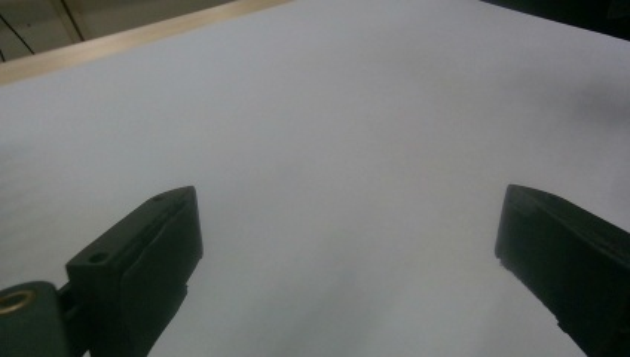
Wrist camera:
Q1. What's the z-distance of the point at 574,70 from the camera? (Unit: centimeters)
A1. approximately 35.2 centimeters

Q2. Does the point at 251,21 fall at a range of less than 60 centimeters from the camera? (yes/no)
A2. yes

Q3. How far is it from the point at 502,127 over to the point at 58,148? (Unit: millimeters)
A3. approximately 361 millimeters

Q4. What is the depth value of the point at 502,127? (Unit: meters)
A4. approximately 0.280 meters

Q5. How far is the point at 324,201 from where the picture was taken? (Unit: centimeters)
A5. approximately 21.8 centimeters

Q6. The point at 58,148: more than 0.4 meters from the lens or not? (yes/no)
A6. no

